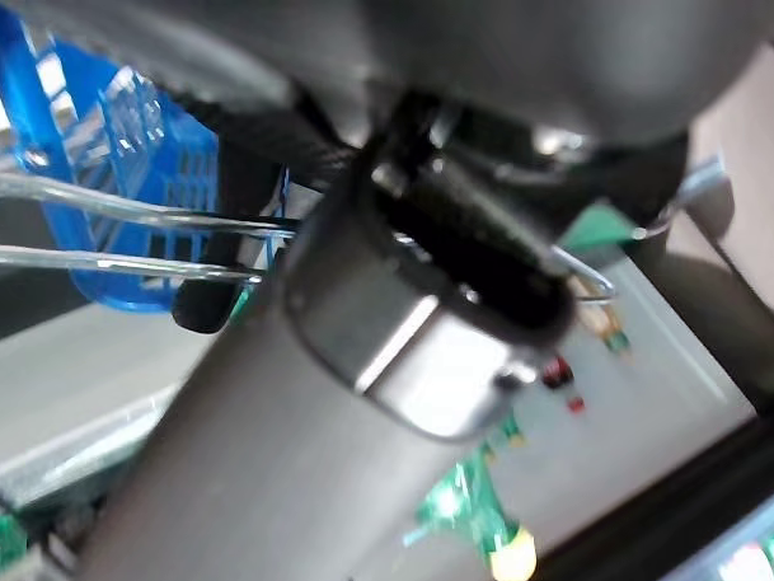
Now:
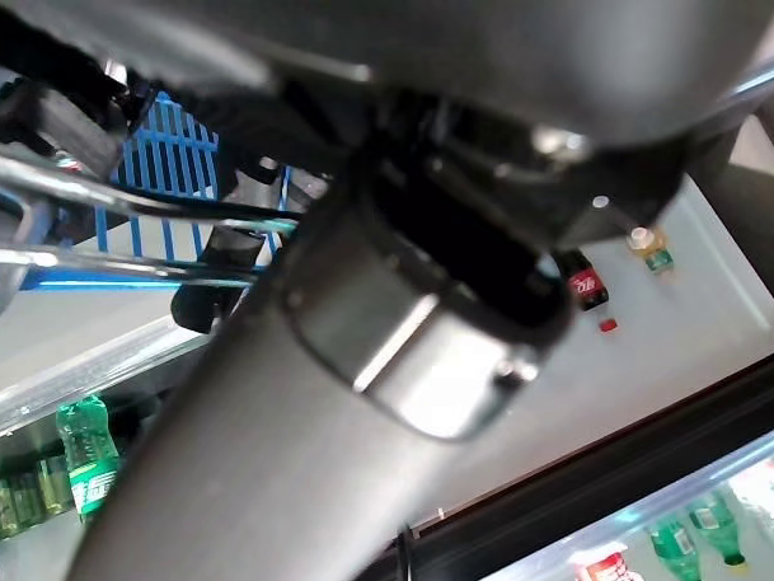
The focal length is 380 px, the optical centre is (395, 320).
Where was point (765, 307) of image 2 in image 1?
[721, 381]
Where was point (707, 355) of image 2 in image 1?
[675, 433]
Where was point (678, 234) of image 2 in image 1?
[630, 317]
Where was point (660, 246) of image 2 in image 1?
[615, 328]
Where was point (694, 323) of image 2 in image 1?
[658, 401]
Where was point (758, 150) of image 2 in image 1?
[691, 240]
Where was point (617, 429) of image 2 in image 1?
[598, 516]
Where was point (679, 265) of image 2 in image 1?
[636, 347]
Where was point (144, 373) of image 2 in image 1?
[81, 476]
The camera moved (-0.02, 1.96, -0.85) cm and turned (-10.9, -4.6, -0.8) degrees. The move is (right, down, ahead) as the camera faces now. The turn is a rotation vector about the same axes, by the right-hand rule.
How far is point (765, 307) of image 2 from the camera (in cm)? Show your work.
Match in image 1: (721, 381)
Lens distortion: small
Corrected for the turn = (721, 381) rotated by (10.9, 4.6, 0.8) degrees = (772, 315)
Disparity in y = 315 - 307 = 8 px, too small to triangulate
Estimated depth ≈ 68.6 cm
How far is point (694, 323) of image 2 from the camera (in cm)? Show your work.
Match in image 1: (658, 401)
Lens distortion: small
Corrected for the turn = (658, 401) rotated by (10.9, 4.6, 0.8) degrees = (698, 334)
Disparity in y = 334 - 323 = 11 px
Pixels from centre = 334 - 320 = 14 px
Depth = (focal length × move down - pixels from centre × move ahead) / disparity = (380 × 1.96 - 14 × (-0.85)) / 11 = (744.8 - (-11.9)) / 11 = 756.7 / 11 = 68.8 cm
